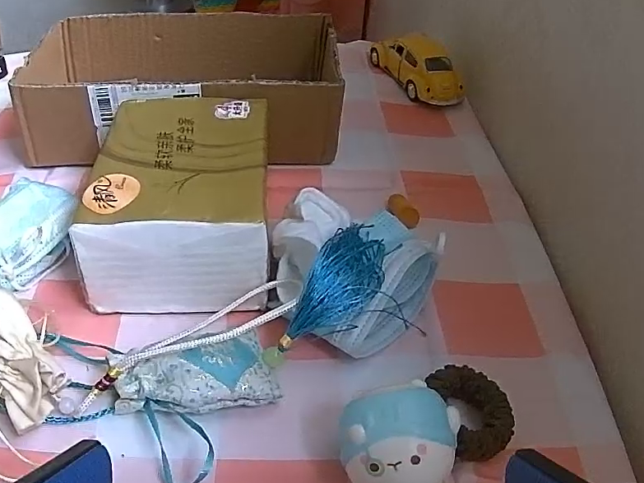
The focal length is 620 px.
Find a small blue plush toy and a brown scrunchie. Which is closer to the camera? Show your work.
Small blue plush toy: pixel (397, 452), depth ≈ 21.8 cm
Brown scrunchie: pixel (475, 411), depth ≈ 27.6 cm
Compare the depths: 21.8 < 27.6
Closer to the camera: small blue plush toy
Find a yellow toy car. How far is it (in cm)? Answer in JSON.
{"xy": [418, 65], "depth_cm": 49.7}
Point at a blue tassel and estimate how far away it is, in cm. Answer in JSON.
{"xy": [345, 279], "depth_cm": 28.4}
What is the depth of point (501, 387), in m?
0.292
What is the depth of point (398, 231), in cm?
32.6
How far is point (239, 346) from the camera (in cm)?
28.0
